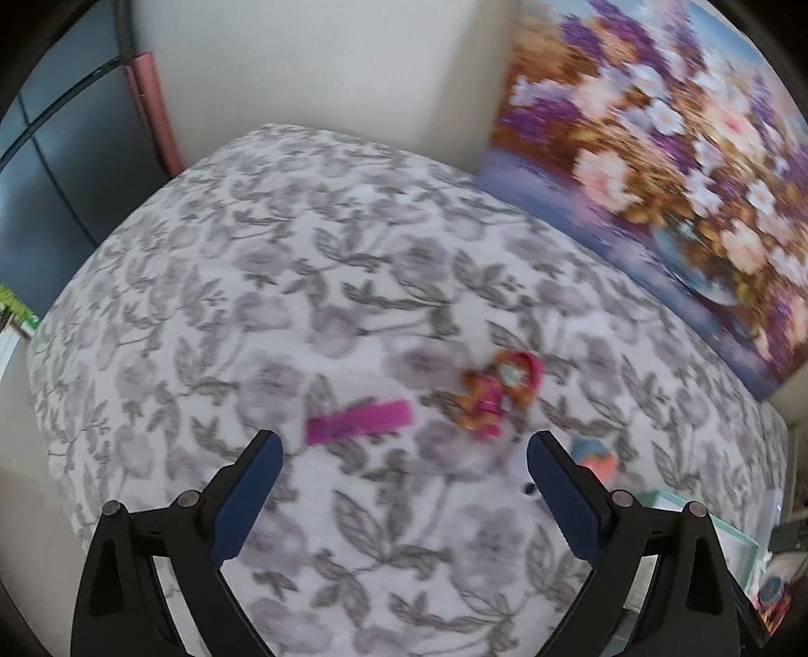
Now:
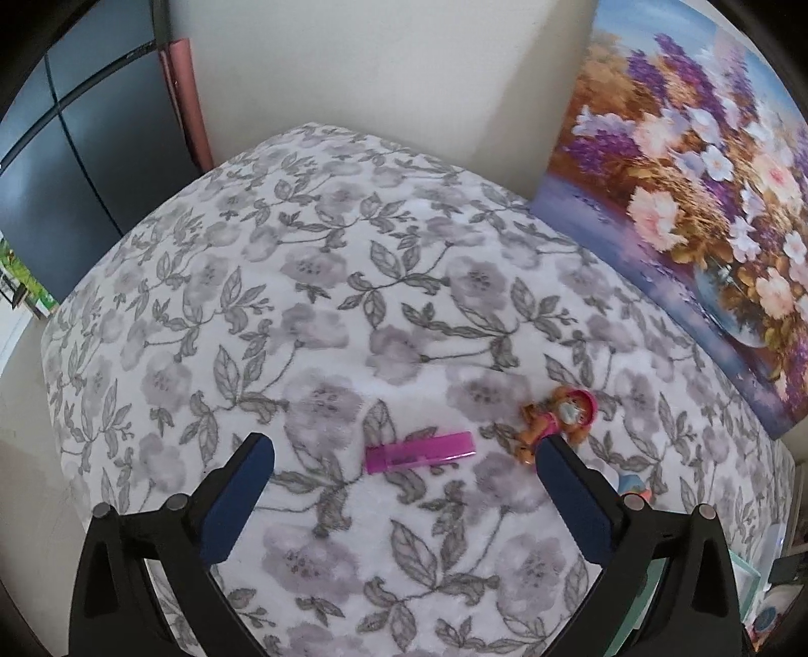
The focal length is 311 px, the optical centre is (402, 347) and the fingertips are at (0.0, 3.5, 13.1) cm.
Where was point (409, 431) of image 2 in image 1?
[348, 402]
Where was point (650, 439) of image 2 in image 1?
[613, 402]
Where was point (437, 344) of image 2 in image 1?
[375, 318]
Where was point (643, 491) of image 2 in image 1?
[606, 457]
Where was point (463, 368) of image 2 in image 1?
[401, 338]
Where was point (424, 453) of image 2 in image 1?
[363, 423]
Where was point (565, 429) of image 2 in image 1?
[507, 392]
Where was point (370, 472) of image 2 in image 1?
[312, 443]
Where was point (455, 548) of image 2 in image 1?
[400, 518]
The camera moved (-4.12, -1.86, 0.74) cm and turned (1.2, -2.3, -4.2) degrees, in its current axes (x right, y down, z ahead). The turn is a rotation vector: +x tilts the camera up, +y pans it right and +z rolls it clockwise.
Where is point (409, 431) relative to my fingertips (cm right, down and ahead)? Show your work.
In image 1: (348, 402)
Lens distortion: small
With the camera's turn undone = (348, 402) rotated by (-1.2, 2.3, 4.2) degrees = (356, 405)
Disparity in x = 356 - 409 = -53 px
Pixels from centre = 356 - 402 = -46 px
Depth = (focal length * move right - pixels from centre * move ahead) / disparity = (311 * (-4.12) - (-46) * 0.74) / (-53) = (-1281.32 - (-34.04)) / (-53) = -1247.28 / (-53) = 23.5 cm
Right of the camera = (x - centre x) * depth / focal length = (409 - 402) * 23.5 / 311 = 0.5 cm
Down from the camera = (y - centre y) * depth / focal length = (431 - 347) * 23.5 / 311 = 6.3 cm
Offset = (right, down, depth) - fingertips = (0.5, 6.3, 23.5) - (0.0, 3.5, 13.1) = (0.5, 2.8, 10.4) cm
Between the fingers? no
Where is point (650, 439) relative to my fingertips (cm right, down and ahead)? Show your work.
In image 1: (613, 402)
Lens distortion: too large to triangulate
Depth by eye ~ 22.5 cm
Right of the camera ~ 24.6 cm
Down from the camera ~ 9.1 cm
Offset = (right, down, depth) - fingertips = (24.6, 9.1, 22.5) - (0.0, 3.5, 13.1) = (24.6, 5.6, 9.4) cm
Between the fingers? no
